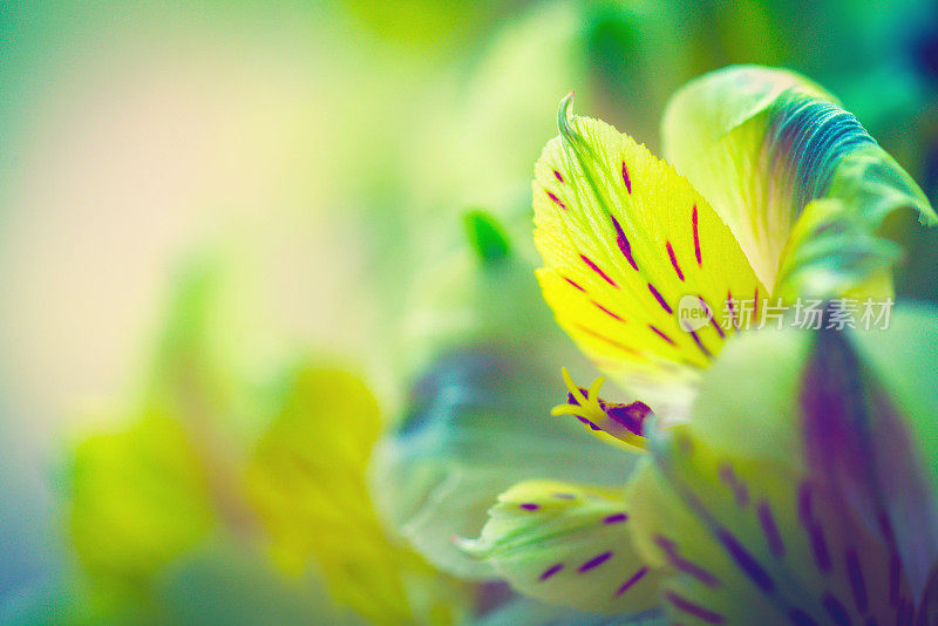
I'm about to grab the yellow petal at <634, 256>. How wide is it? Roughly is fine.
2 cm

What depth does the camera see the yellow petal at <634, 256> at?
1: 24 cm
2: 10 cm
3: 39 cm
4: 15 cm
4

